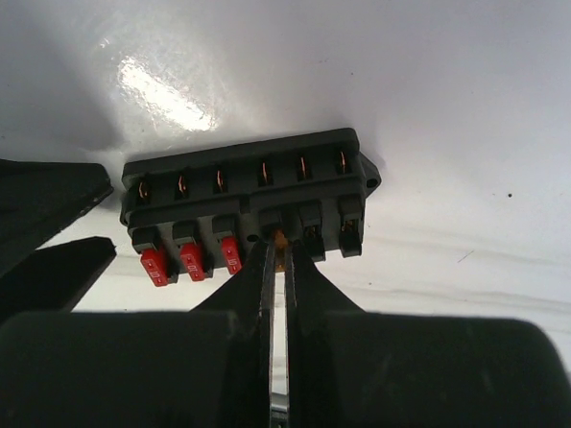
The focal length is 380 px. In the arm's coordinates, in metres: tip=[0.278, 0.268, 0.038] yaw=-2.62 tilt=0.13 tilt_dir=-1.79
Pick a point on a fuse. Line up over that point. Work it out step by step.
Fuse: pixel (153, 259)
Going straight down, the gripper lands at: (268, 195)
Offset right in the picture ≈ -0.045 m
Offset up in the picture ≈ 0.002 m
Picture right, in the arm's axes = (cos(yaw), sin(yaw)) = (cos(-2.62), sin(-2.62)) = (-0.867, -0.498)
Picture up, in the arm's axes = (-sin(yaw), cos(yaw)) = (0.498, -0.867)
Move = offset right · picture right + offset up · picture up = -0.045 · (-0.867, -0.498) + 0.002 · (0.498, -0.867) = (0.040, 0.021) m
Goal = tip + move = (0.278, 0.268) + (0.040, 0.021) = (0.318, 0.289) m
Length of the move = √(0.040² + 0.021²) = 0.045 m
Lined up before moving (within 0.02 m)? 0.045 ≥ 0.02, so no
